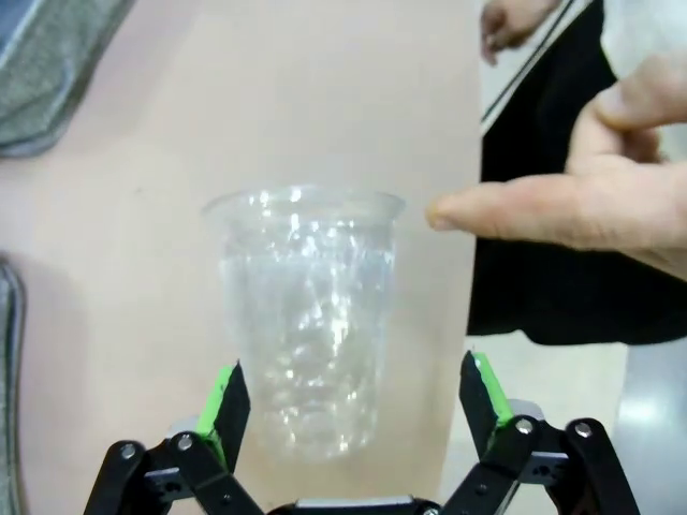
Query: Given the point at x=186, y=460 and the point at x=53, y=185, return the one closer to the camera.
A) the point at x=53, y=185 B) the point at x=186, y=460
Result: B
Query: Given the point at x=297, y=26 and the point at x=77, y=72, return the one closer to the camera.
A) the point at x=297, y=26 B) the point at x=77, y=72
Result: B
Query: Find the distance between the point at x=186, y=460 and the point at x=55, y=85.
A) 84.5cm B) 156.7cm C) 24.5cm D) 45.5cm
Result: C
Query: So how far away from us is the point at x=135, y=283 in this picture?
A) 44.9cm B) 30.3cm C) 13.8cm D) 20.4cm
Result: D
